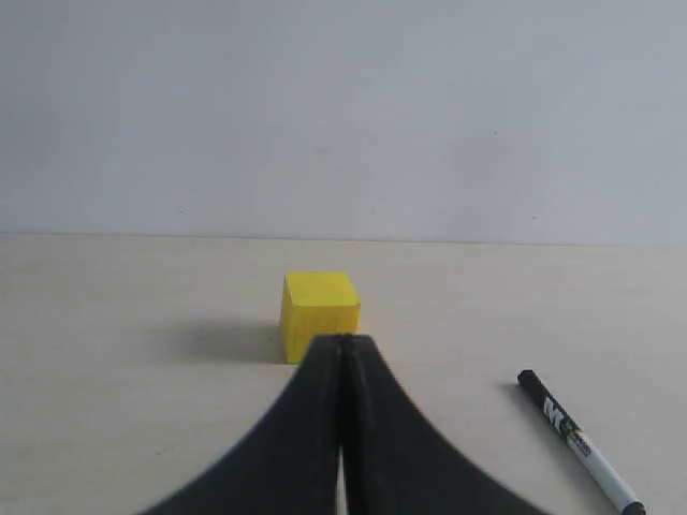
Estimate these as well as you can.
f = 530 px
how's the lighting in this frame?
Soft and even, slightly dim
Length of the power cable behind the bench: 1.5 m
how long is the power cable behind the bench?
The power cable behind the bench is 1.5 m long.
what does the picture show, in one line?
A yellow cube and a white and black pen-like object on a pale tabletop, with a dark gripper-like shape in the foreground.
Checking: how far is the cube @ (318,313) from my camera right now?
44.2 cm.
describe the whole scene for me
A yellow cube sits near the middle of a light tan surface, with a white and black marker-like pen lying to its right. A dark, pointed shape, probably part of the gripper, comes up from the bottom edge. Behind the surface is a plain pale wall.
